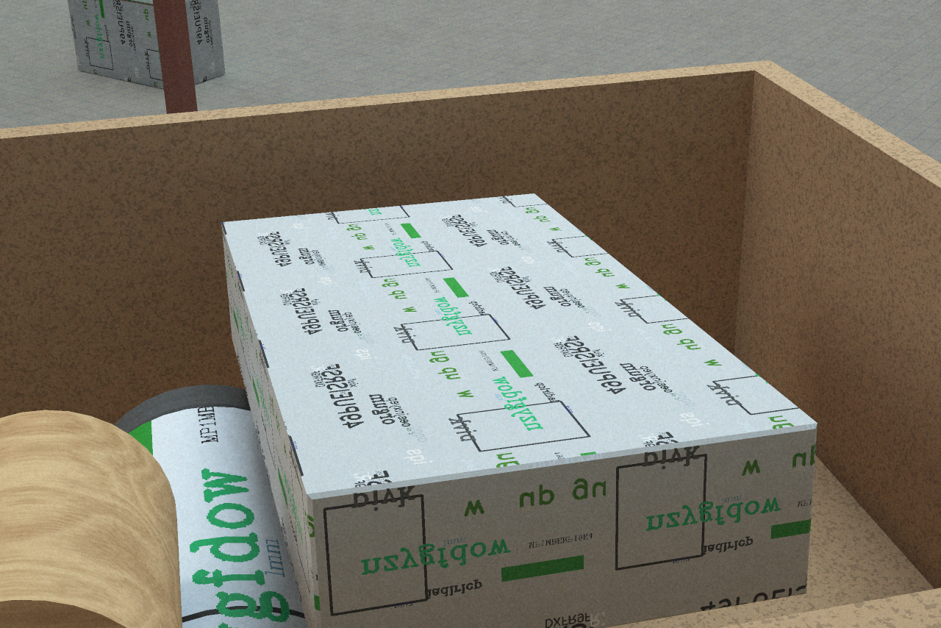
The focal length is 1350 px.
Q: In this picture, how far from the camera is the box located at (504, 426)?
[A] 0.26 m
[B] 0.45 m
A: [A] 0.26 m
Q: distance from camera to pixel (566, 67)?
[A] 3.74 m
[B] 2.25 m
A: [A] 3.74 m
Q: What's the z-distance of pixel (870, 228) from the camera?
[A] 0.87 m
[B] 0.09 m
[C] 0.41 m
[D] 0.19 m
A: [C] 0.41 m
